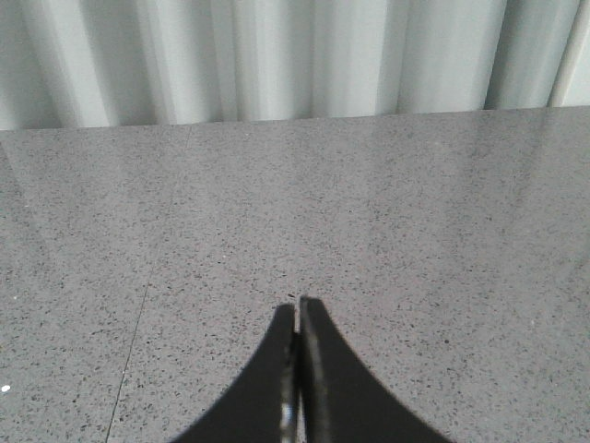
Prompt: Which has the larger depth value, pixel (x=525, y=21) or pixel (x=226, y=394)?
Response: pixel (x=525, y=21)

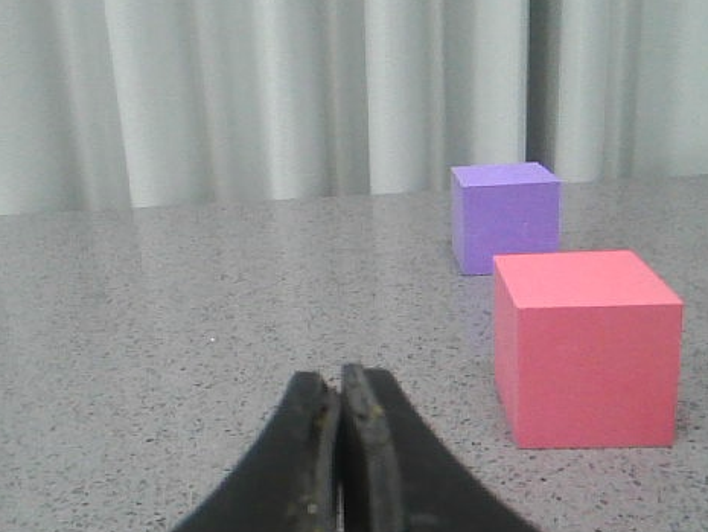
Prompt: Which has the larger depth value, pixel (x=440, y=386) or pixel (x=621, y=374)?
Response: pixel (x=440, y=386)

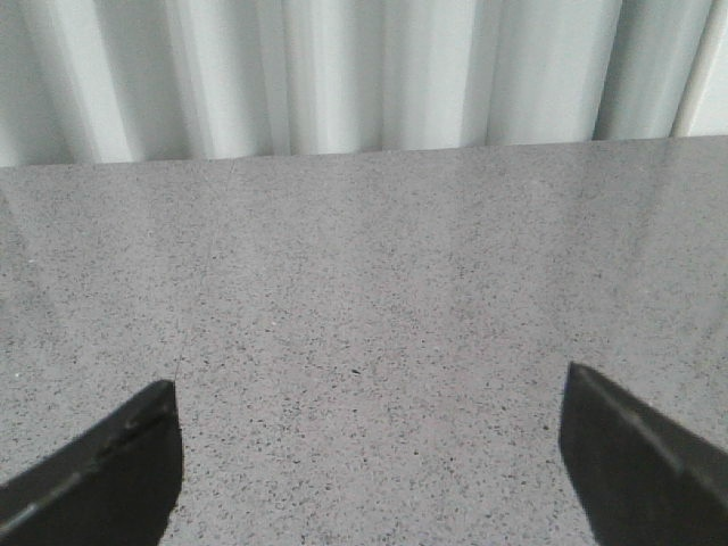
Prompt: Which has the larger depth value, pixel (x=655, y=46) or pixel (x=372, y=457)?
Response: pixel (x=655, y=46)

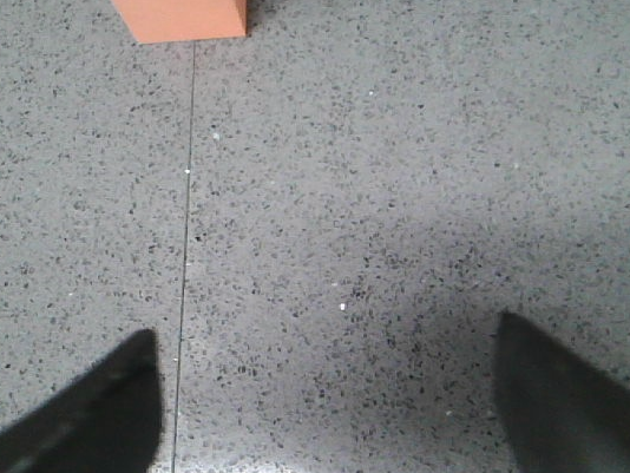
Prompt: Which has the larger depth value, pixel (x=161, y=378) or pixel (x=339, y=348)?
Response: pixel (x=339, y=348)

